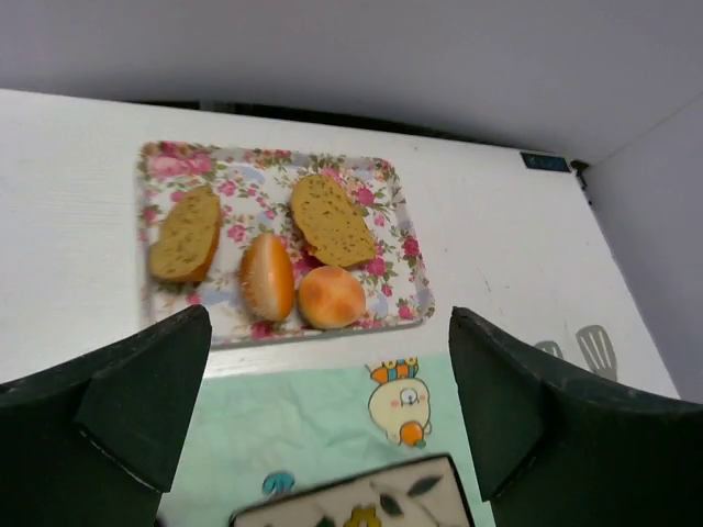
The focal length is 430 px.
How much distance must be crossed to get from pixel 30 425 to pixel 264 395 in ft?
1.094

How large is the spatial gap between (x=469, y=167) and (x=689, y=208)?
0.337 meters

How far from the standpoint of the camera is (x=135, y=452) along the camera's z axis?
3.78 inches

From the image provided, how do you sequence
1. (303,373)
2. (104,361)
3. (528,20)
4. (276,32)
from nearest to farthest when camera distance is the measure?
(104,361) → (303,373) → (276,32) → (528,20)

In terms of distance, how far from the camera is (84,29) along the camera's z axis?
1.261 ft

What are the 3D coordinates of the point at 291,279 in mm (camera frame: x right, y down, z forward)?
(-47, 11, 391)

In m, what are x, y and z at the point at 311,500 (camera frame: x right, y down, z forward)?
(-0.026, 0.189, 0.348)

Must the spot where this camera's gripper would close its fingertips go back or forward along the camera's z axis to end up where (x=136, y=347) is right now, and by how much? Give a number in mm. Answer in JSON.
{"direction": "back", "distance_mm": 48}

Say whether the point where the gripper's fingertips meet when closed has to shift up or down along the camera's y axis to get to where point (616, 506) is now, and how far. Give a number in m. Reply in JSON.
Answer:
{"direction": "down", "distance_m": 0.018}

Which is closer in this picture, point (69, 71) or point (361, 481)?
point (361, 481)

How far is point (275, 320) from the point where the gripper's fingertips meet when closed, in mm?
249

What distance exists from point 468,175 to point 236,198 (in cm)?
34.4

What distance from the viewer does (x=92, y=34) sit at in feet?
1.284

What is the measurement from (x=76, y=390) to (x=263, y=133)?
0.470 m

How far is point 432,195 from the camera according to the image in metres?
0.575

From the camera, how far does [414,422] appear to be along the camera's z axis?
16.89 inches

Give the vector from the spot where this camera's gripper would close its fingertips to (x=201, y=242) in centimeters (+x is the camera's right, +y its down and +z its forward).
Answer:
(-11.8, -3.9, 22.5)

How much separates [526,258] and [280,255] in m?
0.374

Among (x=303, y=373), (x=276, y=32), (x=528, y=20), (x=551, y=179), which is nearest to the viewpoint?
(x=303, y=373)

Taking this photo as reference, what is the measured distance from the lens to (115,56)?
41.7 cm

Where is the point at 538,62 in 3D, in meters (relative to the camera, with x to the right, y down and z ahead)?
(0.245, -0.257, 0.534)

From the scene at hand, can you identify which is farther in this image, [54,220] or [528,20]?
[528,20]

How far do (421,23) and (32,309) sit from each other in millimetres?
460

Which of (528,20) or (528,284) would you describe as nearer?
(528,20)

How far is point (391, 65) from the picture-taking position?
0.511 metres

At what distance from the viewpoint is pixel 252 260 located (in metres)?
0.392

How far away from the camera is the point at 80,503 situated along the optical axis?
0.078m
